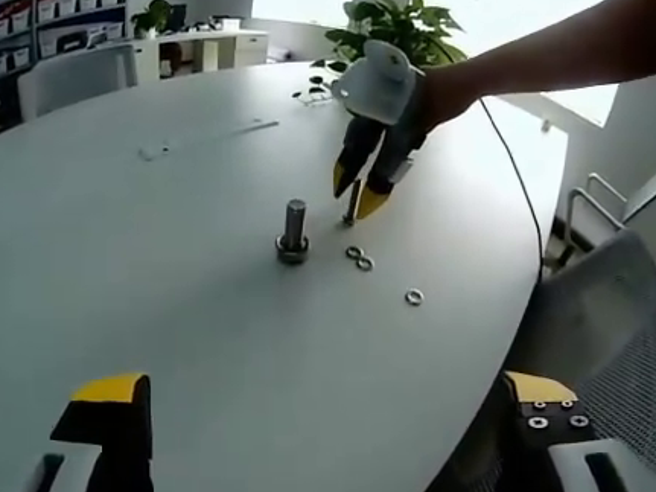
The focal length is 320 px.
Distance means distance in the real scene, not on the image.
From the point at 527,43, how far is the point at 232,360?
42.4 cm

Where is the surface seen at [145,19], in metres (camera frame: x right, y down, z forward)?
(-1.799, -2.261, 2.226)

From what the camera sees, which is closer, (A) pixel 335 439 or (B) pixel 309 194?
(A) pixel 335 439

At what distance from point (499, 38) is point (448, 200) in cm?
230.8

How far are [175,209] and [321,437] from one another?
31.8cm

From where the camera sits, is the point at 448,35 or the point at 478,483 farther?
the point at 448,35

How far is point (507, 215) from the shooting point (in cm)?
49.9

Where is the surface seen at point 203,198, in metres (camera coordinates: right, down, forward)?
(-0.166, -0.063, 0.404)

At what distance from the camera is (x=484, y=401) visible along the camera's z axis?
24.1 cm

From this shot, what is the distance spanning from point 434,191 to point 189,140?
1.472 feet

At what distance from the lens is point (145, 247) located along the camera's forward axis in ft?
1.05

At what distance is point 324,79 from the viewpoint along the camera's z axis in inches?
31.46

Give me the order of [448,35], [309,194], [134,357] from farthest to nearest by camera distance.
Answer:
[448,35], [309,194], [134,357]

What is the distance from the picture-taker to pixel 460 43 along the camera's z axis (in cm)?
205.5

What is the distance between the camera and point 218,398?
0.704 feet

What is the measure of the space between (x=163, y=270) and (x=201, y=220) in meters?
0.09

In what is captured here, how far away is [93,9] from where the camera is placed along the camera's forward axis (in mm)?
2815

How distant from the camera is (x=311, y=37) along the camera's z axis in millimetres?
2956

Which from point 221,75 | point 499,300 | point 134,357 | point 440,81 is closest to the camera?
point 134,357

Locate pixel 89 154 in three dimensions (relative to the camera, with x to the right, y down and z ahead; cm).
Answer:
(-45.1, -17.2, 46.9)

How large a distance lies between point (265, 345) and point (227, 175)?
0.29m

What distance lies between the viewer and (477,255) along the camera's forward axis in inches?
15.63

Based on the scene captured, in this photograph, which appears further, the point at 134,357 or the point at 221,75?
the point at 221,75
